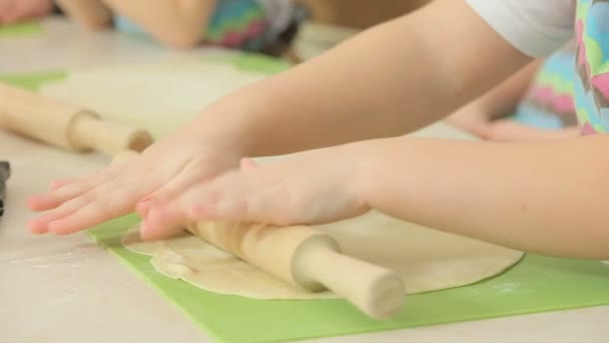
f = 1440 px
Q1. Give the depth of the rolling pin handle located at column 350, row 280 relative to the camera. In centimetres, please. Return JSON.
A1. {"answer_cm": 90.5}

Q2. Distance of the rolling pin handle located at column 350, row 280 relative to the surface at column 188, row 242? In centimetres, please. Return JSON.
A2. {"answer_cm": 21.4}

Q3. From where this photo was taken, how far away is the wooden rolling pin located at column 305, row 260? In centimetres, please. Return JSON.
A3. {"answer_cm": 96.2}

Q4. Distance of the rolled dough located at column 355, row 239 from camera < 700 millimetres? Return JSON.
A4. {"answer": false}

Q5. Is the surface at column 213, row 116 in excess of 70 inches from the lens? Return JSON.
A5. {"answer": false}

